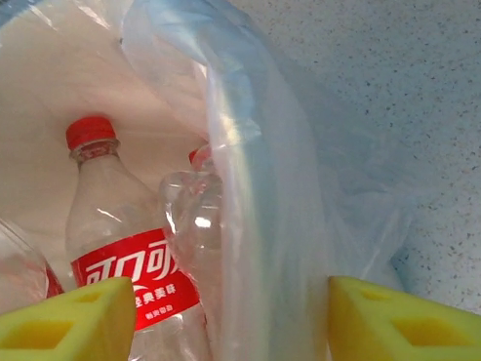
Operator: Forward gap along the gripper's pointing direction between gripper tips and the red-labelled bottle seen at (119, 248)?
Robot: About 9.5 centimetres.
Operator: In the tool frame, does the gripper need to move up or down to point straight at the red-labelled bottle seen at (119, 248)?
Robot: Down.
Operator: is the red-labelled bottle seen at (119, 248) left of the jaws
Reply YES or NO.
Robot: YES.
